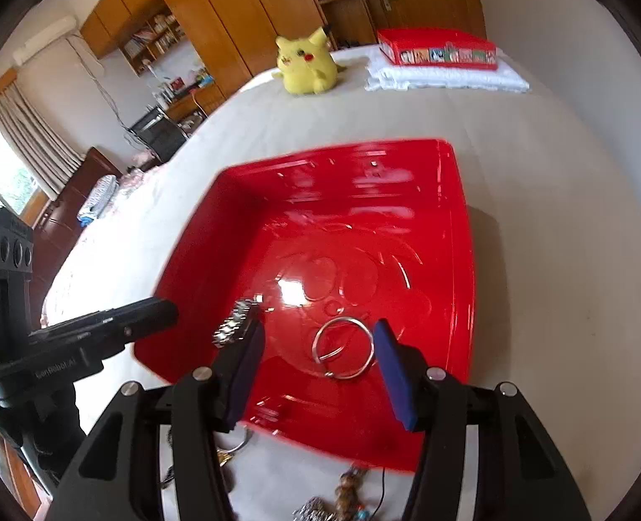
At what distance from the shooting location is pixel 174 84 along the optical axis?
2178mm

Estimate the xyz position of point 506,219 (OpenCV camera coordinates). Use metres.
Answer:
(0.176, -0.039, 0.194)

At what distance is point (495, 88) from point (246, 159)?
1.636 ft

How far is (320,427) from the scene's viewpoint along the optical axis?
15.9cm

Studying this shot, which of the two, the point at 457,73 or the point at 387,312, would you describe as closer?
the point at 387,312

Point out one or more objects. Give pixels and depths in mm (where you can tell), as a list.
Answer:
- silver bangle (342,347)
- watch (235,323): 212 mm

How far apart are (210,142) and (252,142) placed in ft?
0.57

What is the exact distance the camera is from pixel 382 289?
0.668 ft

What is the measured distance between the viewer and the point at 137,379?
23.4 centimetres

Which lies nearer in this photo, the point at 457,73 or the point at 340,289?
the point at 340,289

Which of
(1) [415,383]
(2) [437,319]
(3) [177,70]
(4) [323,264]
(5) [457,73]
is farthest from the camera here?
(3) [177,70]

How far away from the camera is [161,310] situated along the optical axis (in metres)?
0.14

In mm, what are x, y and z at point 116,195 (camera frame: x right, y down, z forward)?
(-1723, -553, 1607)

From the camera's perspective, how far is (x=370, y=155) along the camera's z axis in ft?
0.71

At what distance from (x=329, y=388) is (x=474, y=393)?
128 millimetres

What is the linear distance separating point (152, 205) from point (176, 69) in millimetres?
2960

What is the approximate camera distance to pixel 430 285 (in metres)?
0.19

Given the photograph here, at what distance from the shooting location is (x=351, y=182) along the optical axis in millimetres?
248
